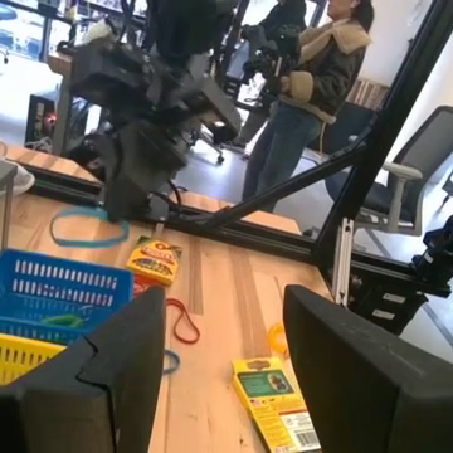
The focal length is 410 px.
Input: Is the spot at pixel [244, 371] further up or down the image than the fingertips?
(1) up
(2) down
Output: (2) down
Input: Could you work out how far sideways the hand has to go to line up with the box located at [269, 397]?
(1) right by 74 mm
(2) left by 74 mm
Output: (1) right by 74 mm
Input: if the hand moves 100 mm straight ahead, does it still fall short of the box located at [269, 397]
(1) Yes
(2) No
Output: (1) Yes
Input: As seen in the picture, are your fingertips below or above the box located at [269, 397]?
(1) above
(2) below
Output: (1) above
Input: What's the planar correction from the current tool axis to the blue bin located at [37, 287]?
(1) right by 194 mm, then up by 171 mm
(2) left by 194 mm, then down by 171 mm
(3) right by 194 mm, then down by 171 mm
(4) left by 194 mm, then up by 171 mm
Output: (2) left by 194 mm, then down by 171 mm
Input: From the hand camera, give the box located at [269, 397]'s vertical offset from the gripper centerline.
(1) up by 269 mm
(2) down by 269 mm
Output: (2) down by 269 mm
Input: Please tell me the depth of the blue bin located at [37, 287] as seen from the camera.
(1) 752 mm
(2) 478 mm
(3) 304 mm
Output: (2) 478 mm
